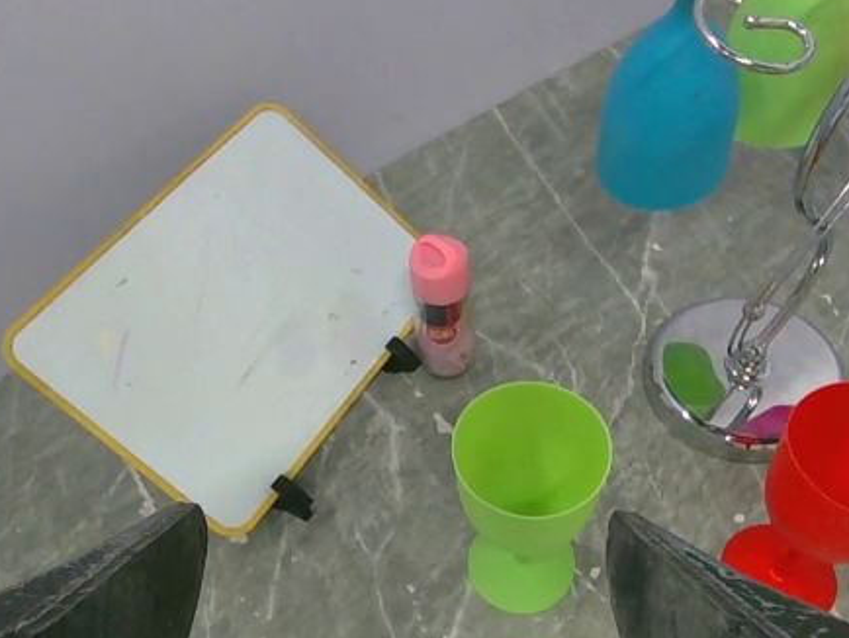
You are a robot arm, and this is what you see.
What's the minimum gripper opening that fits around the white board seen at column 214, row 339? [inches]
8.2 in, roughly.
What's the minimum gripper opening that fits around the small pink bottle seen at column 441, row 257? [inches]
1.3 in, roughly.
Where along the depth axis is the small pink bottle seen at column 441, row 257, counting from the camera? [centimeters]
52.5 cm.
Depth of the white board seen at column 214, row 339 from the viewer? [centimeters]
It's 56.5 cm away.
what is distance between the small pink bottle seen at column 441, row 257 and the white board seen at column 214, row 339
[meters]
Estimated: 0.178 m.
